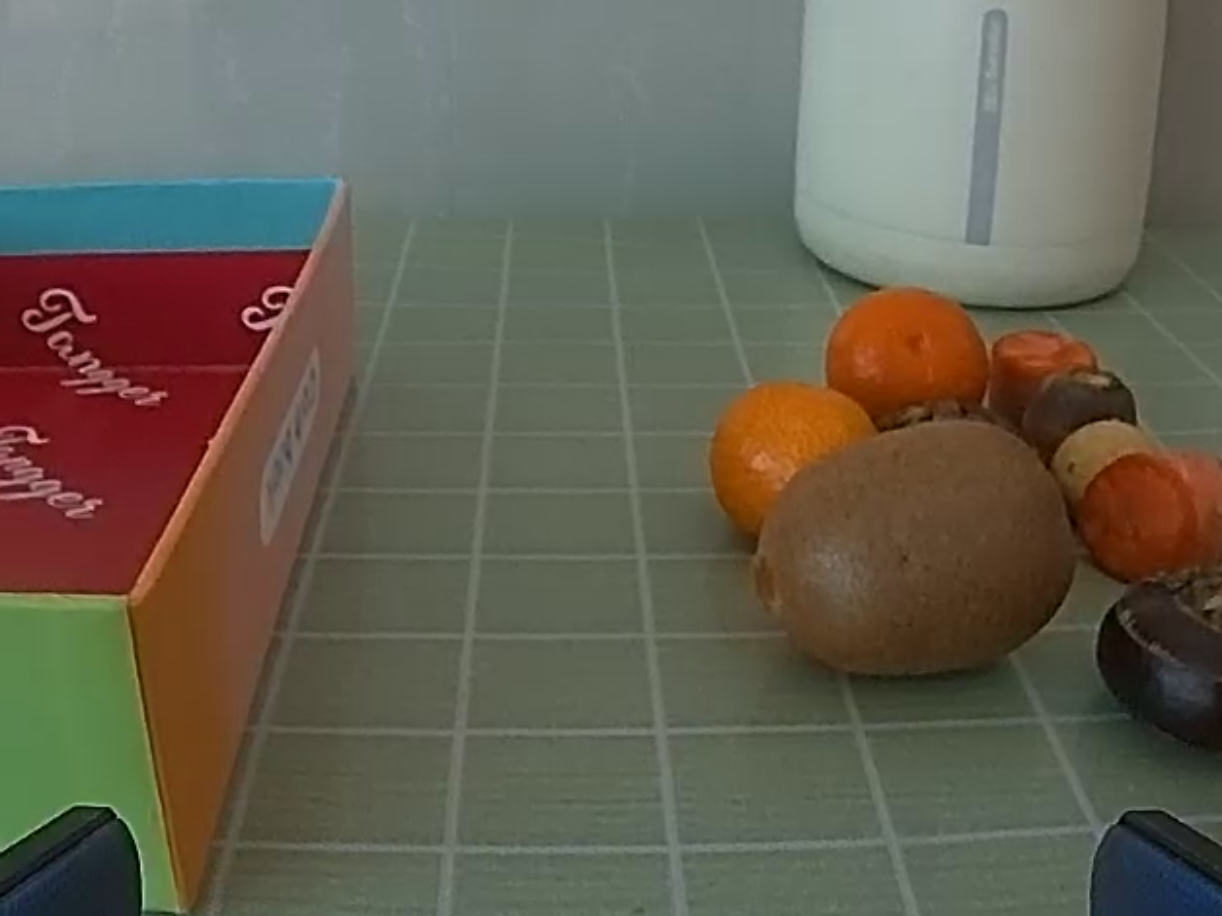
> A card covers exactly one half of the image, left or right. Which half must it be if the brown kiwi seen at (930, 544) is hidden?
right
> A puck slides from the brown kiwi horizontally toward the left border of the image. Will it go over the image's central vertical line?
yes
